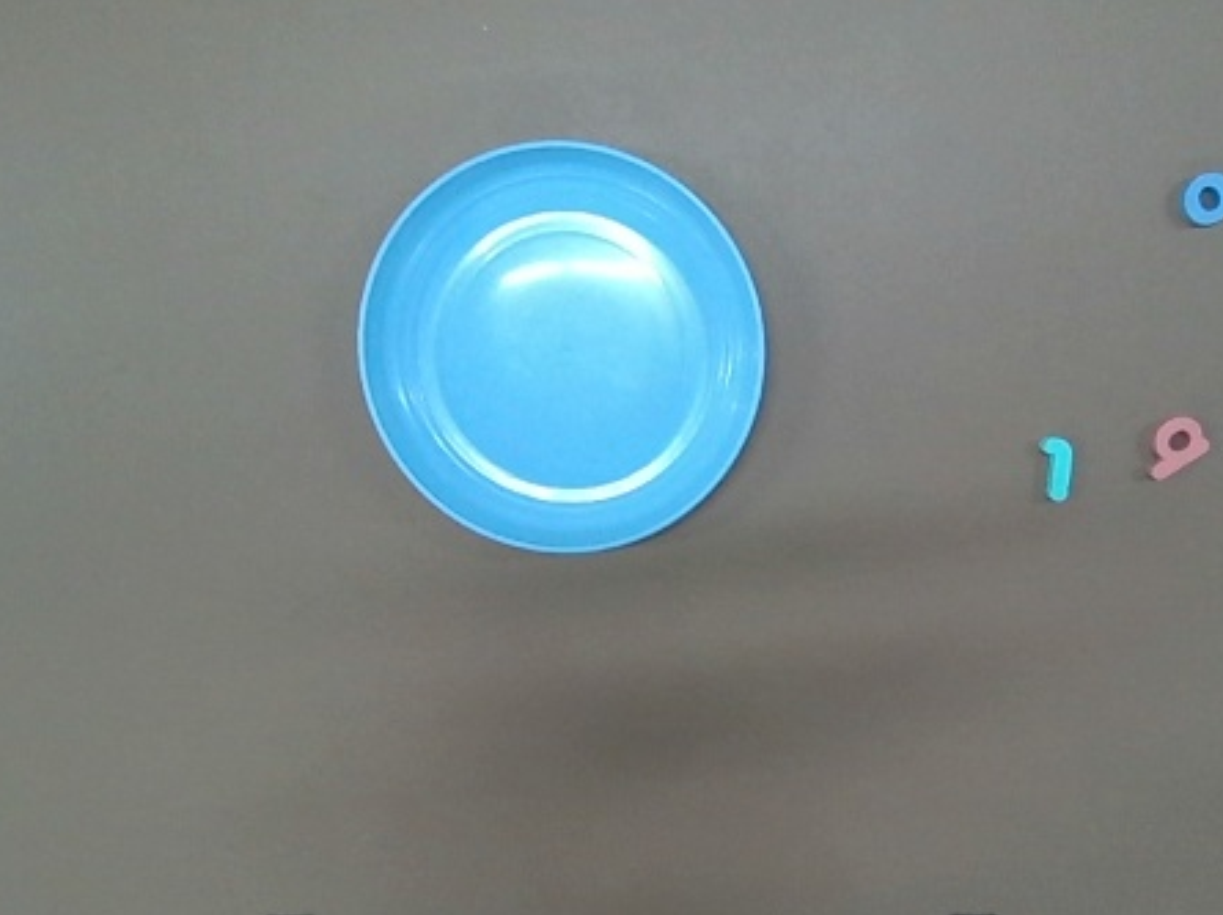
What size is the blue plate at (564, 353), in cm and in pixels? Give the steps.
Real size ≈ 19.7 cm
Opposite edges: (563, 144), (563, 550)
Size in pixels = 550 - 144 = 406 px
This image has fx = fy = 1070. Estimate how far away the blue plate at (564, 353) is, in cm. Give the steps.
Distance = focal length × real size / size in pixels = 1070 × 19.7 / 406 = 51.9 cm
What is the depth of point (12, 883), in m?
0.60
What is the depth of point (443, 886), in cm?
60.0
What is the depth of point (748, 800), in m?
0.59
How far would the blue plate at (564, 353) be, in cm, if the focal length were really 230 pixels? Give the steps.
Distance = focal length × real size / size in pixels = 230 × 19.7 / 406 = 11.2 cm
